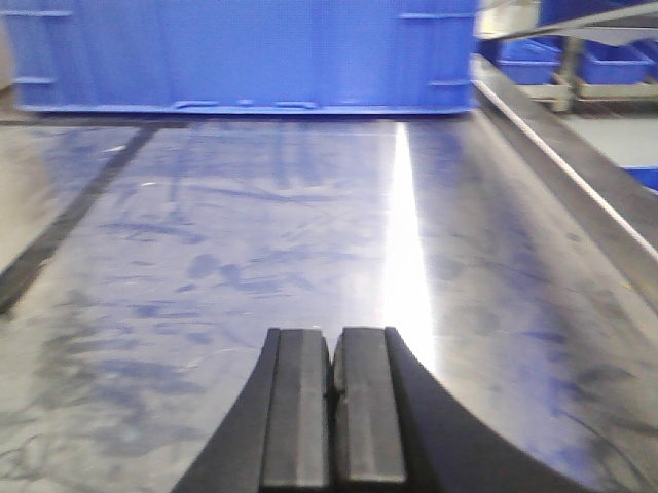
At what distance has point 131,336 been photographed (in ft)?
0.73

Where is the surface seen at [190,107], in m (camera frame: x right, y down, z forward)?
(-0.126, -0.114, 0.473)

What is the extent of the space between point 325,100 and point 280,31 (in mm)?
70

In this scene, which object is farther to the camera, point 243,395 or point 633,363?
point 633,363

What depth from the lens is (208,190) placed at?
1.135ft

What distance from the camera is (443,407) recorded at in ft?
0.28

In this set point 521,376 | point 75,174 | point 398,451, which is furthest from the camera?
point 75,174

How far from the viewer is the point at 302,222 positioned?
12.14 inches

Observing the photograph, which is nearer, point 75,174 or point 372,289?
point 372,289

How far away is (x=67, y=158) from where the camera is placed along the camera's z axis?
39.1 cm

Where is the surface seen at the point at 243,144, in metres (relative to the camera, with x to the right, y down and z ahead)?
(-0.068, -0.071, 0.417)

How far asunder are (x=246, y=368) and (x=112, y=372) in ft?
0.17

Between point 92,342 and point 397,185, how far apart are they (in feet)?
0.71

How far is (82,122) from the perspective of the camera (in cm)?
45.7

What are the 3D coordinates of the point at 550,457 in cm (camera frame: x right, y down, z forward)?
(7.6, 7.7, 17.4)

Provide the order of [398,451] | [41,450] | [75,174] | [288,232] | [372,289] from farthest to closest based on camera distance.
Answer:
[75,174] > [288,232] > [372,289] > [41,450] > [398,451]

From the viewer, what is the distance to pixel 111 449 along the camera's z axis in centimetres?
17.6

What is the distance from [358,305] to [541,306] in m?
0.09

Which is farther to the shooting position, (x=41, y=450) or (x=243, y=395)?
(x=41, y=450)

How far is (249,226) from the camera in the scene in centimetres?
30.4

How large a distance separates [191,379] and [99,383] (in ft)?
0.12

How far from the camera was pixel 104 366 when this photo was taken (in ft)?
0.69
